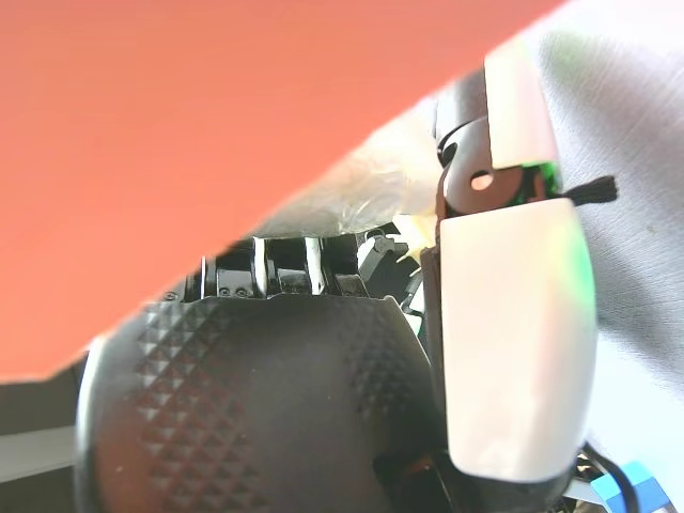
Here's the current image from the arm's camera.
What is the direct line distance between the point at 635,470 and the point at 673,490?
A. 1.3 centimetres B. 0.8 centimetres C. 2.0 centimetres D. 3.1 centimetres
D

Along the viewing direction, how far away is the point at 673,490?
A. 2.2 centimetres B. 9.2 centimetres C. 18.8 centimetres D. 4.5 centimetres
C

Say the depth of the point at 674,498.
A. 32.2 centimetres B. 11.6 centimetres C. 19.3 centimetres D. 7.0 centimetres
C

